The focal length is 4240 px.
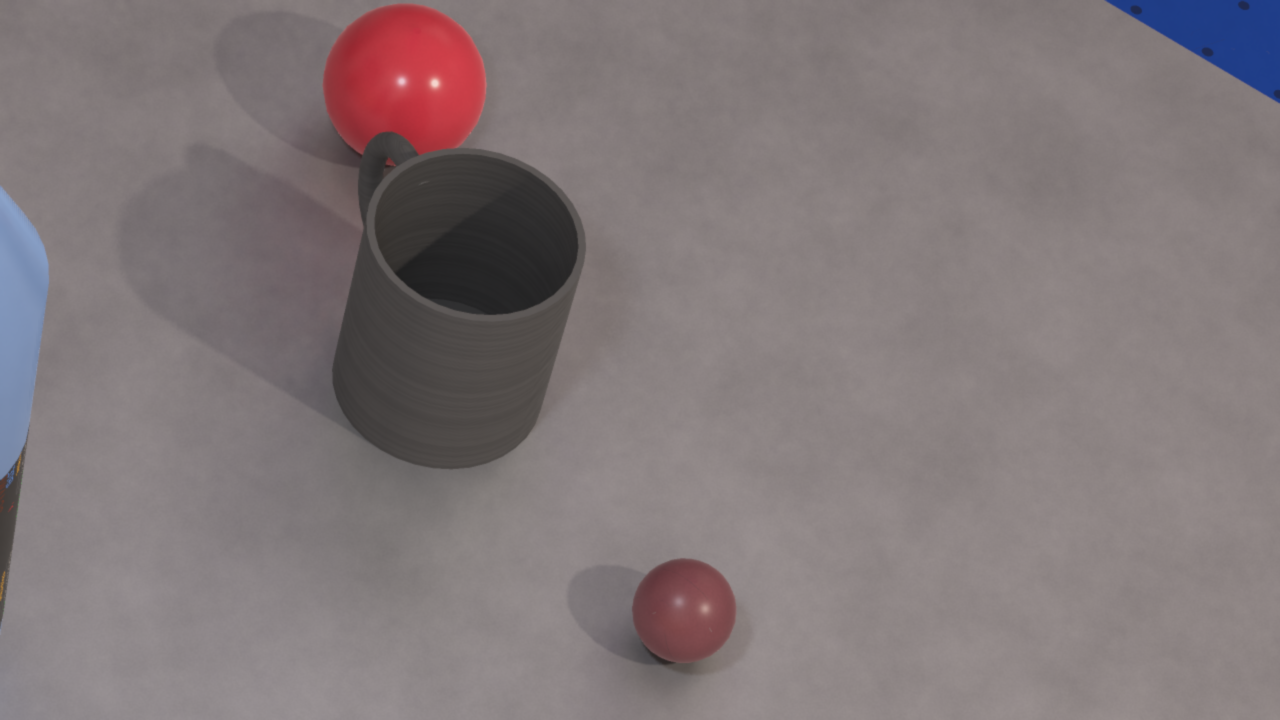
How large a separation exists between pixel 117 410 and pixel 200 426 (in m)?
0.033

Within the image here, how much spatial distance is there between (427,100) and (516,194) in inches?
3.03

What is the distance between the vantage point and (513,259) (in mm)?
1675

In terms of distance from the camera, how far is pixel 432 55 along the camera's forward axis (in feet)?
5.590

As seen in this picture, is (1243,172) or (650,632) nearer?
(650,632)

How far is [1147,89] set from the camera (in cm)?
186.1

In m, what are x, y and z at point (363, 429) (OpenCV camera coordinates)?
(-0.108, 0.027, 1.659)

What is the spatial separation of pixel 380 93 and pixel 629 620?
240mm

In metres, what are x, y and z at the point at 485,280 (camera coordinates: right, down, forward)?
(-0.062, -0.032, 1.693)

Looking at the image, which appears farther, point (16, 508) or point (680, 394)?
point (680, 394)

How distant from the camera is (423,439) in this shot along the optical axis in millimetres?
1646

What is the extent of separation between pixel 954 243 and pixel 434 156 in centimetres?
26.2

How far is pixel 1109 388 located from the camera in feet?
5.748

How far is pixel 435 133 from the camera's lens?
5.614 ft

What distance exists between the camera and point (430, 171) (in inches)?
64.47

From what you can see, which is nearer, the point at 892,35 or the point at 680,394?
the point at 680,394

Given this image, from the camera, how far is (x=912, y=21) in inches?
73.16
